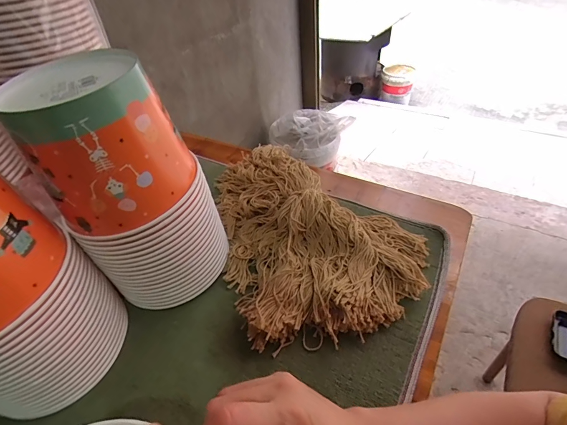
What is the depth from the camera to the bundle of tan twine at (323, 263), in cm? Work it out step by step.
Opposite edges: (228, 250), (428, 250)
Physical size across the view ≈ 30.0 cm
Size in pixels = 428 - 228 = 200 px
Focal length ≈ 330 px
Depth = focal length × physical size / size in pixels = 330 × 30.0 / 200 = 49.5 cm
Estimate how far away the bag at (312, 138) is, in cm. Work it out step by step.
Opposite edges: (271, 124), (352, 124)
Physical size across the view ≈ 34.0 cm
Size in pixels = 352 - 271 = 81 px
Depth = focal length × physical size / size in pixels = 330 × 34.0 / 81 = 138.5 cm
